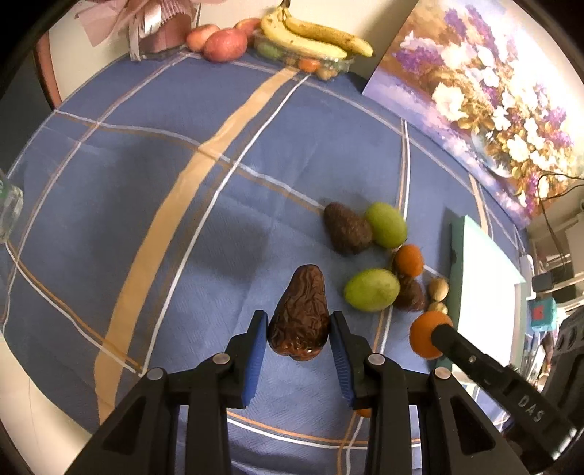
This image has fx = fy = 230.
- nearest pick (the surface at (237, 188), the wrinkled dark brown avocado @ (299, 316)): The wrinkled dark brown avocado @ (299, 316).
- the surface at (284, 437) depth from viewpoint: 14.7 centimeters.
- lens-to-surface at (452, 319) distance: 21.1 centimeters.
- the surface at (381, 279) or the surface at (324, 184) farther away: The surface at (324, 184).
